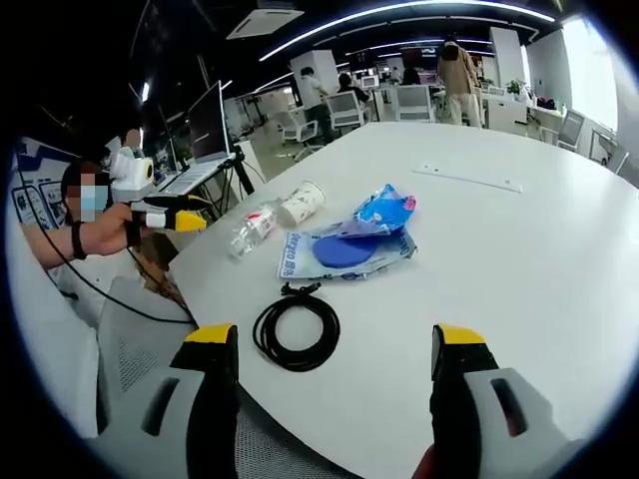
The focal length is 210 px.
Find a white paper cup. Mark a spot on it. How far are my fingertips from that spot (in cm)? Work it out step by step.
Where the fingertips would meet: pixel (346, 319), depth: about 12.8 cm
White paper cup: pixel (307, 199), depth: about 41.0 cm
Ahead = object depth - fingertip depth = 41.0 - 12.8 = 28.2 cm
Right of the fingertips: about -5.5 cm
Down from the fingertips: about -12.3 cm
Total distance = sqrt(ahead^2 + right^2 + down^2) = sqrt(28.2^2 + (-5.5)^2 + (-12.3)^2) = 31.3 cm
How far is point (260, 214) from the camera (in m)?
0.409
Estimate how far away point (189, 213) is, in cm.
25.9
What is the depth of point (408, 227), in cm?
34.6
